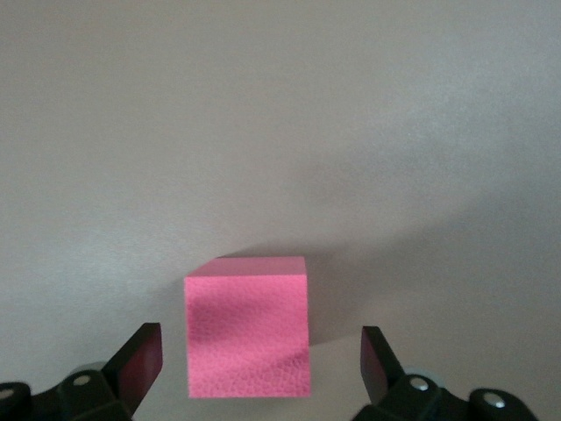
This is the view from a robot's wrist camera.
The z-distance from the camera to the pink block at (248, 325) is 16.5 centimeters.
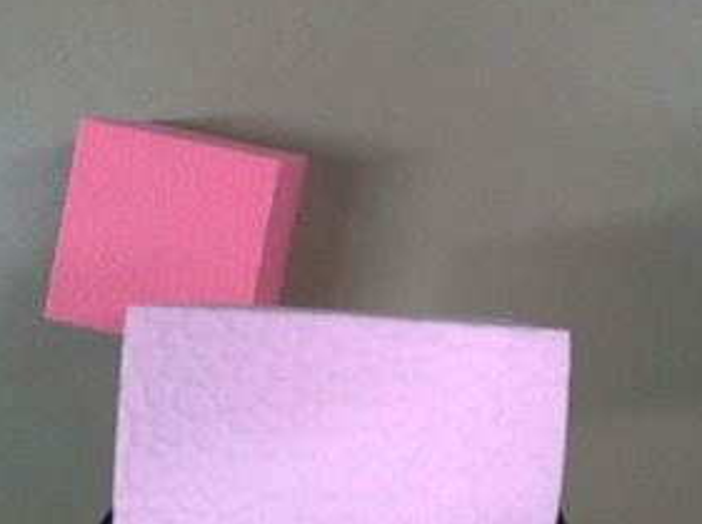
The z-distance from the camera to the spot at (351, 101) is 33.3 centimeters.
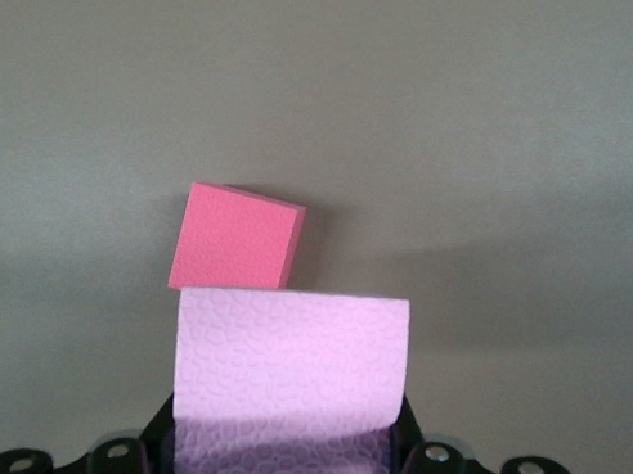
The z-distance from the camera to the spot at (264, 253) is 27.2 centimeters.
